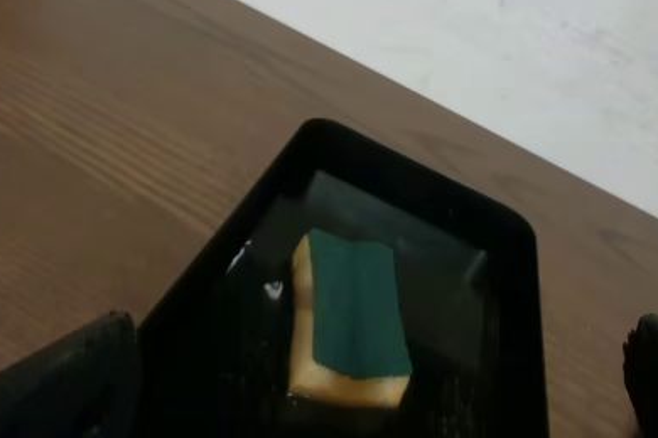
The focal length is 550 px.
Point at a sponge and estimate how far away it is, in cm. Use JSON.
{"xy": [351, 368], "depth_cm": 25.0}
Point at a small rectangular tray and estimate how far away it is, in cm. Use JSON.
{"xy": [343, 187], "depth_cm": 41.3}
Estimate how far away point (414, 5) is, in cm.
56.9
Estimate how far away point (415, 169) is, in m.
0.399
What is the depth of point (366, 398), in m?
0.256
